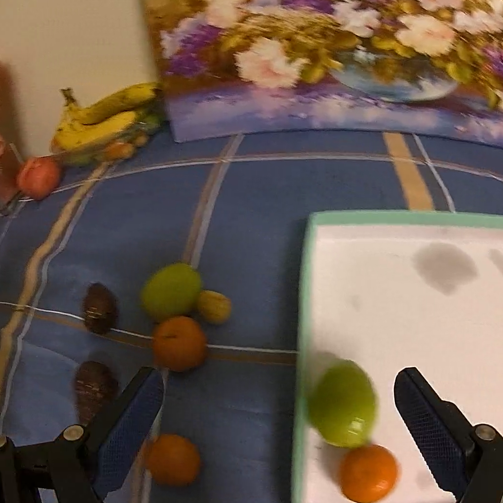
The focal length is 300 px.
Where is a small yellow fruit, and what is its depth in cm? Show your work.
Pixel: (214, 307)
Endpoints: (196, 302), (230, 313)
Span in the image = √((230 − 196)² + (313 − 302)²) = 36 px
Physical span ≈ 2.6 cm
Distance from the camera = focal length × physical span ÷ span in the image = 300 × 2.6 ÷ 36 = 21.7 cm
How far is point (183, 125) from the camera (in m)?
0.362
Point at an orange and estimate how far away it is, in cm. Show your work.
Pixel: (179, 344)
Endpoints: (178, 315), (181, 372)
Span in the image = √((181 − 178)² + (372 − 315)²) = 57 px
Physical span ≈ 3.9 cm
Distance from the camera = focal length × physical span ÷ span in the image = 300 × 3.9 ÷ 57 = 20.5 cm
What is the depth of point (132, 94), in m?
0.327
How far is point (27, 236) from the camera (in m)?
0.334
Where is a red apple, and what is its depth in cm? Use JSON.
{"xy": [38, 177], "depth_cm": 35.4}
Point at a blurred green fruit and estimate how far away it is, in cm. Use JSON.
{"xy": [344, 403], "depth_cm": 14.7}
